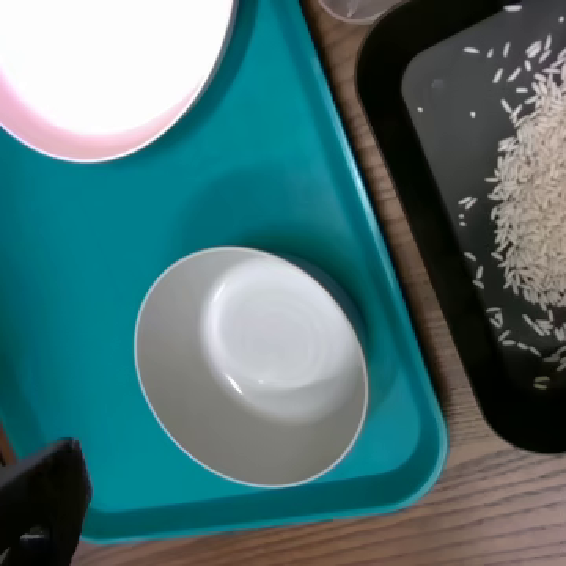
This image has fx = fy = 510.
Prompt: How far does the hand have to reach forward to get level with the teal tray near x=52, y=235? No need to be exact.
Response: 23 cm

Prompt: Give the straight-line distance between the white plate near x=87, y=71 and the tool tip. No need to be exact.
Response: 27 cm

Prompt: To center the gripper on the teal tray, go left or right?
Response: Left

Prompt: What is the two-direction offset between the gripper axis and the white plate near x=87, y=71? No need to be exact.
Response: 13 cm left; 6 cm up

